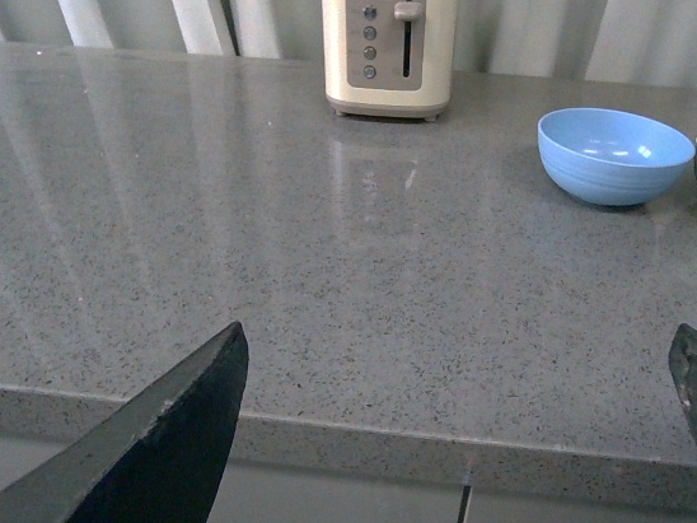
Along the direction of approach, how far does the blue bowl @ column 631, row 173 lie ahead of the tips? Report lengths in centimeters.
29.0 cm

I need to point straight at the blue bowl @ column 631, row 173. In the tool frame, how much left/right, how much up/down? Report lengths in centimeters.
16.8 cm right; 8.7 cm down

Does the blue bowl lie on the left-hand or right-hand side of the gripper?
Right

